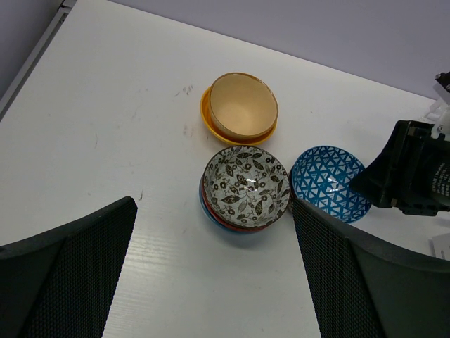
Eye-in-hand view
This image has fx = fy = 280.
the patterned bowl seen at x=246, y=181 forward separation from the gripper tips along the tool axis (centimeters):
16.5
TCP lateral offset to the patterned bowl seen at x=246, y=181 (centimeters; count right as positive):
+3.7
